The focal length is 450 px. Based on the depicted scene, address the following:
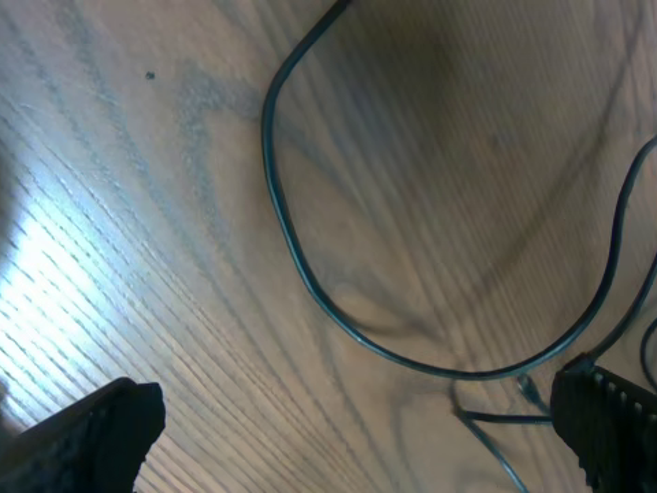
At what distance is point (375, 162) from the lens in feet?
0.78

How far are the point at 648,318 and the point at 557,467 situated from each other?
0.453 ft

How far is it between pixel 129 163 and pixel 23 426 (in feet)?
0.44

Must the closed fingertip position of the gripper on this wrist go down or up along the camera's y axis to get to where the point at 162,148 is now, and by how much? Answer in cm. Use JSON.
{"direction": "up", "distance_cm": 7.8}

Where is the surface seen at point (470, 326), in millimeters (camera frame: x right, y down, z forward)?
(92, 52, 282)

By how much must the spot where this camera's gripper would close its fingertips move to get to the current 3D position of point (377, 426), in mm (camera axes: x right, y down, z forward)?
(27, 79, 183)

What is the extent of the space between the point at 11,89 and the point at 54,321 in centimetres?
10.0

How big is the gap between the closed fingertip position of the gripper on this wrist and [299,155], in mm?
152

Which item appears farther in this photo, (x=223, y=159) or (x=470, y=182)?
(x=470, y=182)

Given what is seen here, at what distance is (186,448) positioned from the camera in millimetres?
243

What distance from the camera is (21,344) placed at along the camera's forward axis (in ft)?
0.68

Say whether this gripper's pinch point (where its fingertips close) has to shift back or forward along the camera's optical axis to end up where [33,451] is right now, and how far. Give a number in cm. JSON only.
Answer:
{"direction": "back", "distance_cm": 2.6}

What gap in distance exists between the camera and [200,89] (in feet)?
0.67

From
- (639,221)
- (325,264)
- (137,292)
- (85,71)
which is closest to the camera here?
(85,71)

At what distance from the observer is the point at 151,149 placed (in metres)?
0.20

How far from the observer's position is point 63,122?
19.1cm

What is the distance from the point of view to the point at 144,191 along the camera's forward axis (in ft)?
0.68

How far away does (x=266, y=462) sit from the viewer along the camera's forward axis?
0.26 meters

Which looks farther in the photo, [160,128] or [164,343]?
[164,343]

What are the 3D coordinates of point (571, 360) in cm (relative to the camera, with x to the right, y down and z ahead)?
(18.0, 8.5, 31.9)

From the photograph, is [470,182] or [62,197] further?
[470,182]

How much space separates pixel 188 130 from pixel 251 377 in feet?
0.43

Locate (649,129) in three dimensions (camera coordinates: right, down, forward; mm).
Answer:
(219, -80, 290)

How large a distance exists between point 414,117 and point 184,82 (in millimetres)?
116

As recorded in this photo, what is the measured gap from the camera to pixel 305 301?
244 millimetres

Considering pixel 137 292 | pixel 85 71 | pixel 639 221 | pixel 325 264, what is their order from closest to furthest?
pixel 85 71, pixel 137 292, pixel 325 264, pixel 639 221

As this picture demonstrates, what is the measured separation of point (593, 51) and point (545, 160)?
71 millimetres
